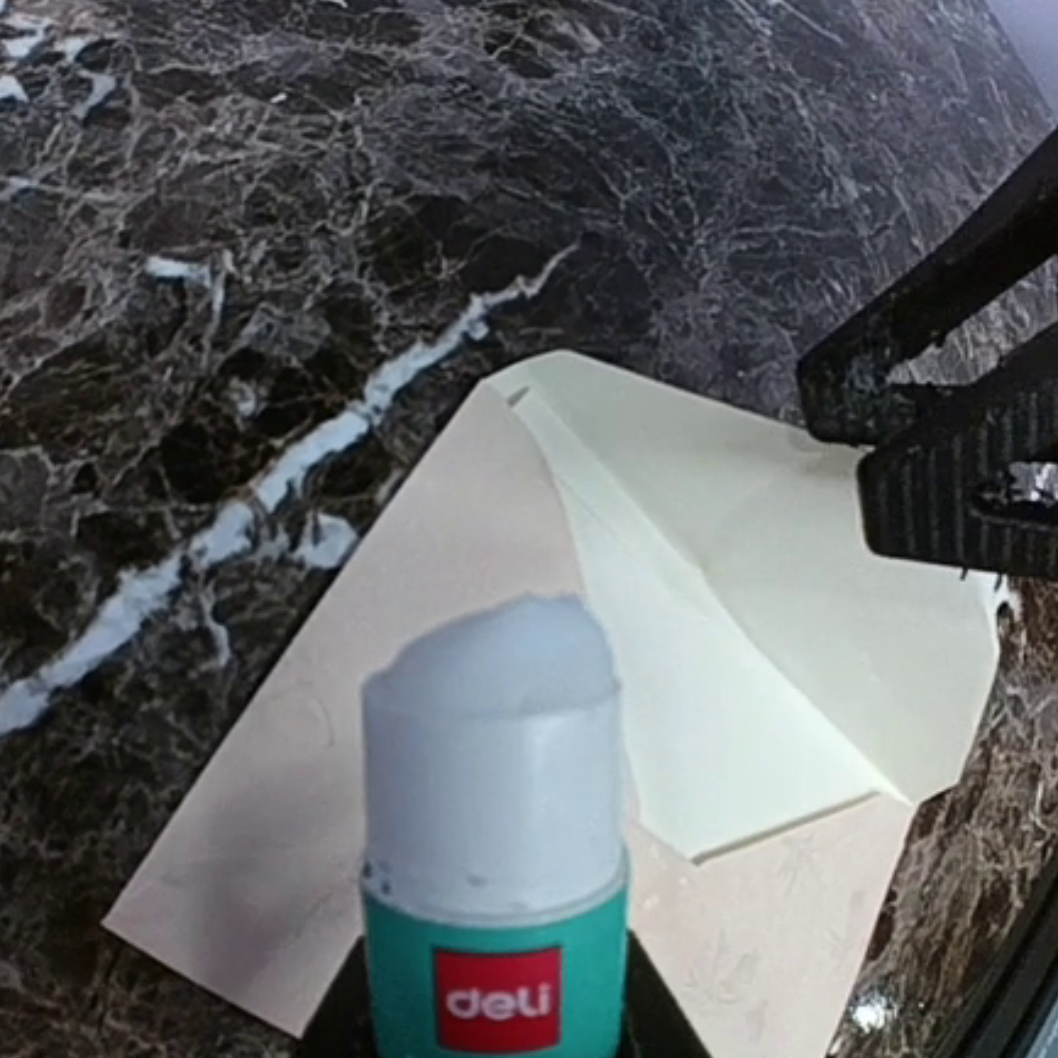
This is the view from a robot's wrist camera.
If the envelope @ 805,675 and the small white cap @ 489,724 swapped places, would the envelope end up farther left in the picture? yes
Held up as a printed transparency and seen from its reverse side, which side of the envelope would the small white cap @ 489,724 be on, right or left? right
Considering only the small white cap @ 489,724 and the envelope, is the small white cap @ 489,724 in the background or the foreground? the foreground
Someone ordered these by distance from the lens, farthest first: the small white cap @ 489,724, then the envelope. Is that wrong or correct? wrong
